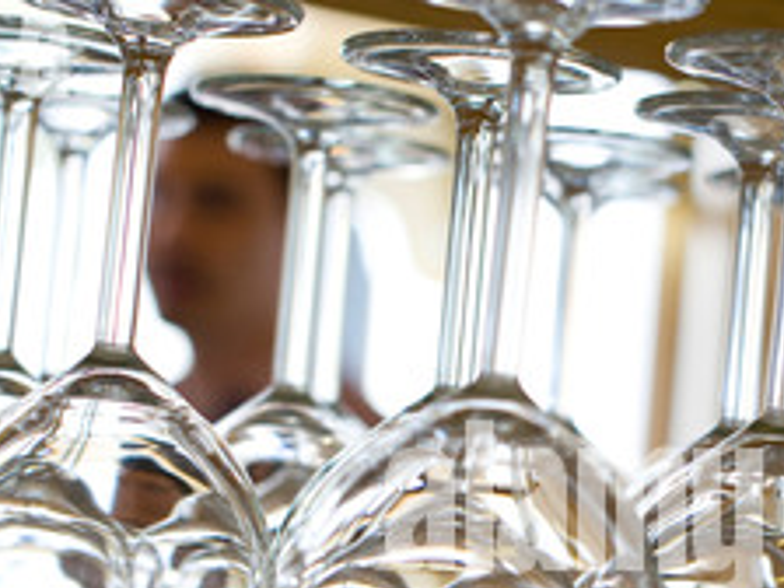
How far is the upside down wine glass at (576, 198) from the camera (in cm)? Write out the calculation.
Endpoints: (568, 127), (568, 425)
Physical size ≈ 12.2 cm
Size in the image = 425 - 127 = 298 px
Focal length ≈ 2290 px
Distance = focal length * physical size / size in the image = 2290 * 12.2 / 298 = 93.8 cm
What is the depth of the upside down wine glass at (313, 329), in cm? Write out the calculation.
Endpoints: (239, 72), (273, 531)
Physical size ≈ 17.2 cm
Size in the image = sqrt((273 - 239)^2 + (531 - 72)^2) = 460 px
Distance = focal length * physical size / size in the image = 2290 * 17.2 / 460 = 85.6 cm
